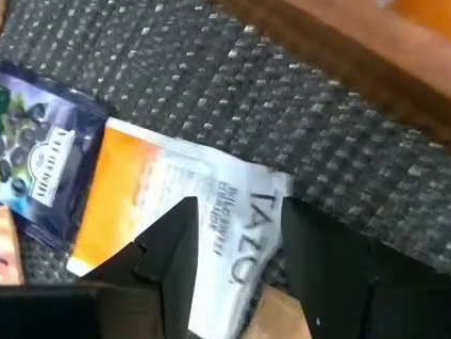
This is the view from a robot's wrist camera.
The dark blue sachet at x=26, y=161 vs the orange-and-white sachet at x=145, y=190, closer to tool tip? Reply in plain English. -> In the comparison of the dark blue sachet at x=26, y=161 and the orange-and-white sachet at x=145, y=190, the gripper's nearest is the orange-and-white sachet.
